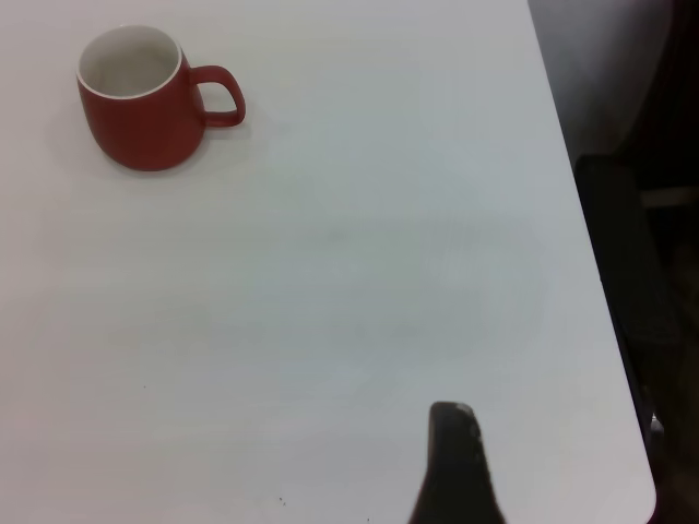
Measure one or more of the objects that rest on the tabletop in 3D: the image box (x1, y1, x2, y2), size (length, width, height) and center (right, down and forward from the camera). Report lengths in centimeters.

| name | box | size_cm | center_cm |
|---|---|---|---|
| red mug | [78, 25, 246, 170] | [11.6, 9.4, 8.2] | [-16.0, -13.8, 54.9] |

